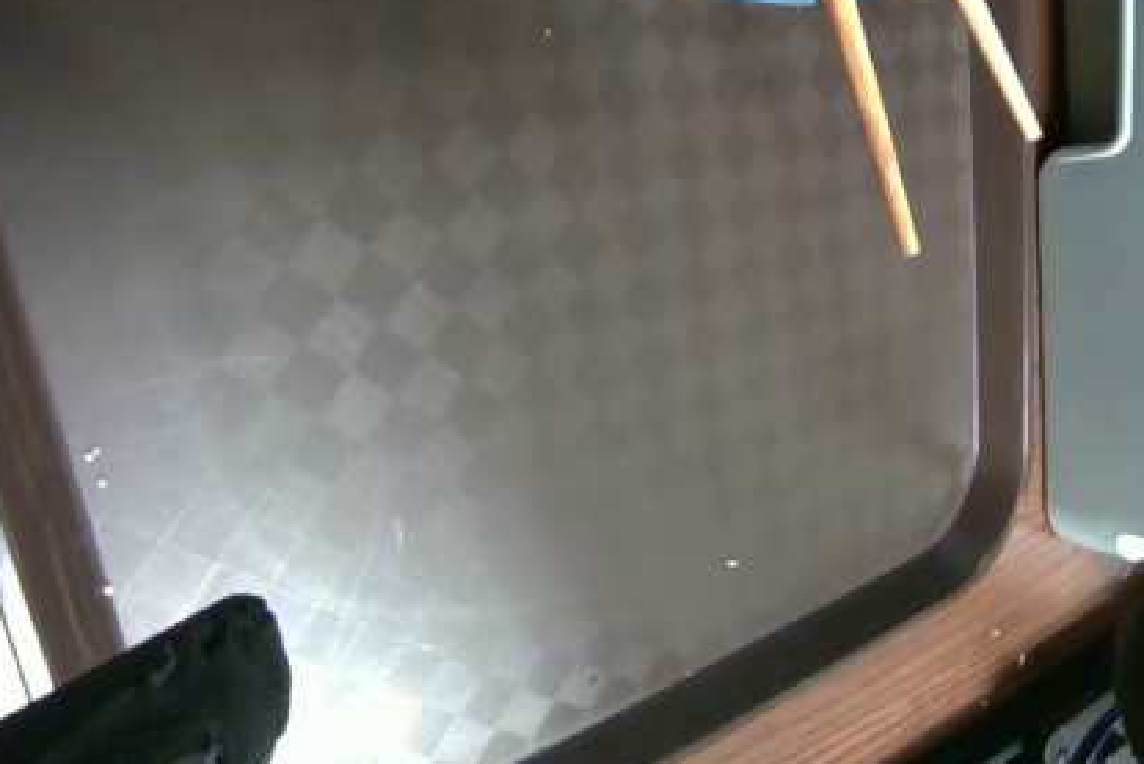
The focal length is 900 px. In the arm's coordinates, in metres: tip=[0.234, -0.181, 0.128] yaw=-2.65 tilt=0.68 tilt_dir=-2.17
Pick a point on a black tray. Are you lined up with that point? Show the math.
Black tray: pixel (439, 340)
Going straight down, the gripper lands at: (347, 392)
Gap right in the picture ≈ 0.023 m
Gap up in the picture ≈ 0.011 m
Picture right, in the arm's axes = (cos(yaw), sin(yaw)) = (cos(-2.65), sin(-2.65)) = (-0.882, -0.472)
Picture up, in the arm's axes = (-sin(yaw), cos(yaw)) = (0.472, -0.882)
Move = gap right × picture right + gap up × picture up = 0.023 × (-0.882, -0.472) + 0.011 × (0.472, -0.882) = (-0.015, -0.021) m
New position = tip + move = (0.234, -0.181) + (-0.015, -0.021) = (0.219, -0.202) m
Distance to move = √((-0.015)² + (-0.021)²) = 0.026 m
Lined up (within 0.02 m)? 0.026 ≥ 0.02, so no
